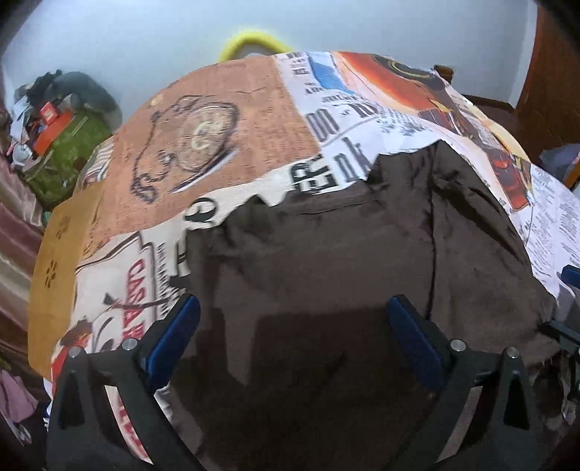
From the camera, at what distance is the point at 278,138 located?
0.27 meters

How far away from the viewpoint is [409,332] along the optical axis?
0.08m

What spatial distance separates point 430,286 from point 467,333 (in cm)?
3.9

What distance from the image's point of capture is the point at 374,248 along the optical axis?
0.14 metres

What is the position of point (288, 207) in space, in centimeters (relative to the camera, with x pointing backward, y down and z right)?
(-17.4, -2.1, -0.1)

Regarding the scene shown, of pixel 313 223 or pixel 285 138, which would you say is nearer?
pixel 313 223

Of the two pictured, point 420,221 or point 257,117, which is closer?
point 420,221

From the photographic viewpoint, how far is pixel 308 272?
138mm

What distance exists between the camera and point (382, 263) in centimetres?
12.9

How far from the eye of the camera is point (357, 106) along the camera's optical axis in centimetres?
23.9

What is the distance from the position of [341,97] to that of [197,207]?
255mm

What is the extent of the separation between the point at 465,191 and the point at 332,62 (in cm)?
39.0

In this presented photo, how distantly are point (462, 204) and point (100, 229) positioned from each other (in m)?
0.47

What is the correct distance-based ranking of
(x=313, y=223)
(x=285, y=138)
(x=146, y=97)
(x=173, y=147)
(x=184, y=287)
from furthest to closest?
(x=146, y=97) > (x=173, y=147) > (x=285, y=138) > (x=184, y=287) > (x=313, y=223)

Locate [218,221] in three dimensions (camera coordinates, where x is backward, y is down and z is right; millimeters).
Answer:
(-221, -14, -71)

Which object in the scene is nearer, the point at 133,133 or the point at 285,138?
the point at 285,138

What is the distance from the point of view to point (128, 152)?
35.3 centimetres

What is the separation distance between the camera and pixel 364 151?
0.688ft

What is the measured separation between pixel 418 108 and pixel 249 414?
17.19 inches

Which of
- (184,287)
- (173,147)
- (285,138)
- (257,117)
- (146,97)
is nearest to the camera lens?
(184,287)

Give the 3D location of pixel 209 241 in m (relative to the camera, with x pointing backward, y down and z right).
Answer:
(-0.170, 0.005, -0.063)

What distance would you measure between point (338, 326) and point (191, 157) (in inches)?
12.63

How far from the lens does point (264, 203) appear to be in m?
0.18
